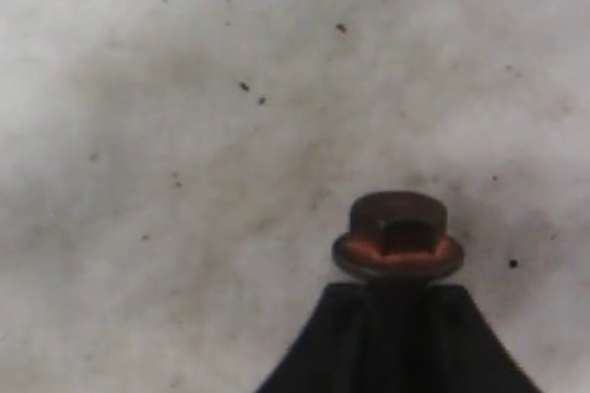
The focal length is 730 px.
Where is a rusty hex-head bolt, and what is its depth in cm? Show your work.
Location: (398, 238)
Edges: (342, 235), (448, 235)
Apparent span = 448 − 342 = 106 px
Physical span ≈ 1.7 cm
Depth = focal length × physical span / apparent span = 730 × 1.7 / 106 = 11.7 cm
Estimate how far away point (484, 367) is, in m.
0.088
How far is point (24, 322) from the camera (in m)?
0.120
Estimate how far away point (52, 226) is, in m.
0.118
